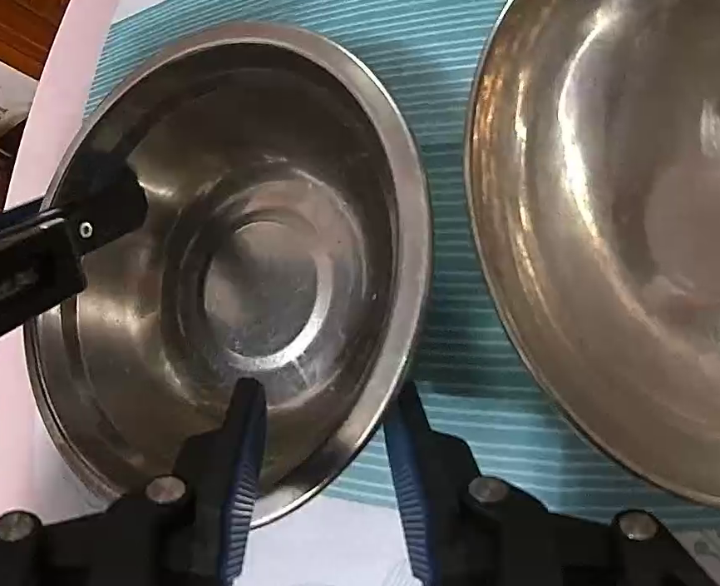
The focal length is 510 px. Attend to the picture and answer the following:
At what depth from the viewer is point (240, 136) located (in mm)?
159

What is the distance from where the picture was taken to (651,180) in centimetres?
9.9

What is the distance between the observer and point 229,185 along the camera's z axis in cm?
17.0

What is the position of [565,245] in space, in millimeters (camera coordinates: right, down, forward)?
(38, -8, 89)

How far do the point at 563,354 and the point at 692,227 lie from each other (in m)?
0.057

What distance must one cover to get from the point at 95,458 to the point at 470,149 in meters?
0.141

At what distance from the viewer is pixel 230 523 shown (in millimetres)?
76

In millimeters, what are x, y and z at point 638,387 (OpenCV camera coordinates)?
(53, 19, 86)

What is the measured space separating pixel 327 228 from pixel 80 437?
0.108 m

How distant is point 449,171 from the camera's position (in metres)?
0.159

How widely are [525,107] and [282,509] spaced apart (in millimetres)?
99

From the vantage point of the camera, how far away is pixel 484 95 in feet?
0.286

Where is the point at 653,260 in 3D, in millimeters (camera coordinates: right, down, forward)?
(66, -6, 101)

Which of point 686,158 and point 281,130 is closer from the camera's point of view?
point 686,158

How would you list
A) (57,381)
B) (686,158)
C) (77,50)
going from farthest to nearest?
(77,50)
(57,381)
(686,158)

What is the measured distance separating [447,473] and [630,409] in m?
0.035

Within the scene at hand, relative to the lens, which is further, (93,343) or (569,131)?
(93,343)

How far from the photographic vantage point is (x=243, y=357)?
166 mm

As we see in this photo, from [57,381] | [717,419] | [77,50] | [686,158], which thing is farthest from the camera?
[77,50]

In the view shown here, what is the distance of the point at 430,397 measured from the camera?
0.493ft

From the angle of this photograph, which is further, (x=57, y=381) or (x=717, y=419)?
(x=57, y=381)

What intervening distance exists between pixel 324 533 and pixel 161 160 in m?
0.139

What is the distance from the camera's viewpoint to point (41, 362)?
15.0 cm
